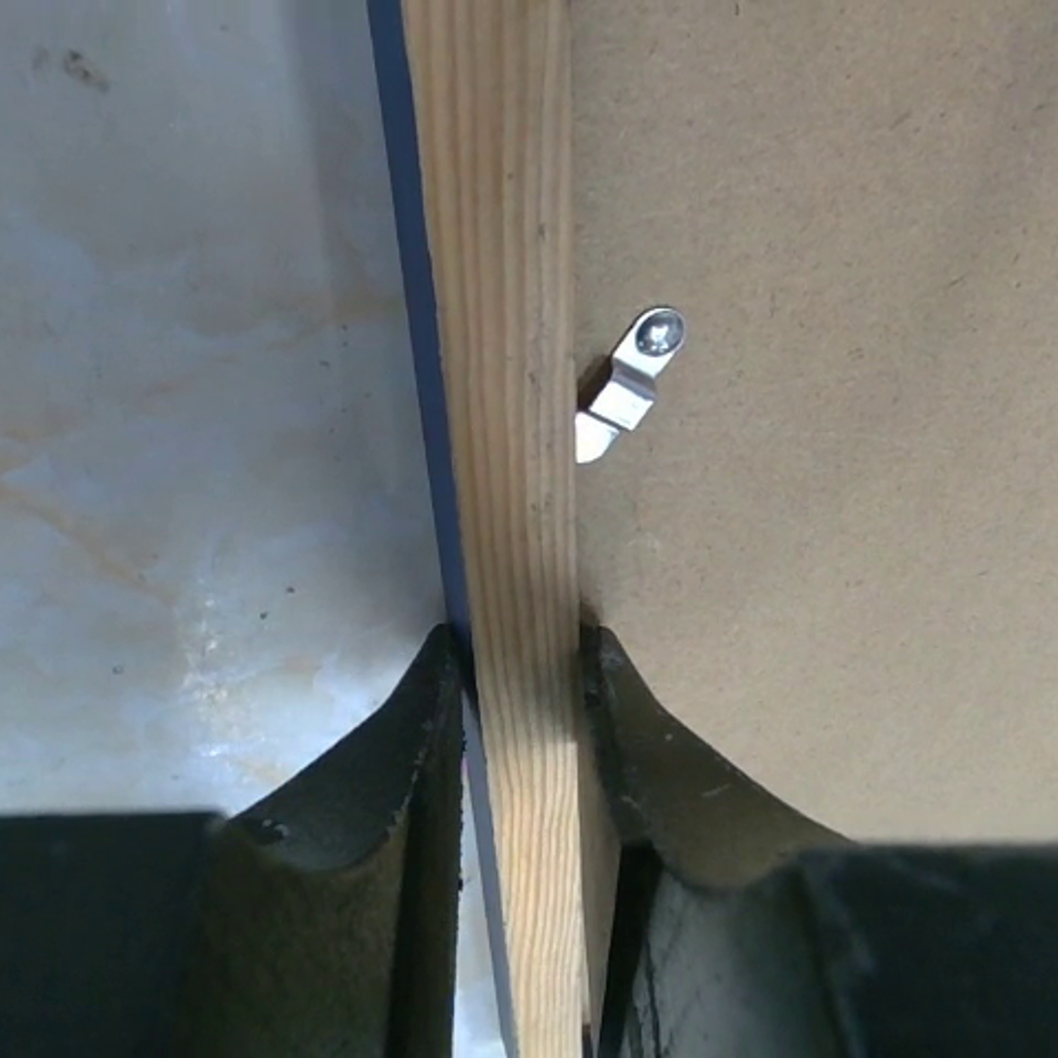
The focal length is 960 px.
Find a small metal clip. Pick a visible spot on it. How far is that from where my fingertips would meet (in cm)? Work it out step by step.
Where the fingertips would meet: pixel (527, 653), depth ≈ 14.9 cm
Small metal clip: pixel (618, 402), depth ≈ 13.0 cm
Forward = object depth − fingertip depth = 13.0 − 14.9 = -1.9 cm
Right of the fingertips ≈ 1.2 cm
Down from the fingertips ≈ -3.6 cm
Distance = √(forward² + right² + down²) = √((-1.9)² + 1.2² + (-3.6)²) = 4.2 cm
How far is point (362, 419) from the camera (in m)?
0.124
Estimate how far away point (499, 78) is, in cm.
9.8
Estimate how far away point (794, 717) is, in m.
0.189
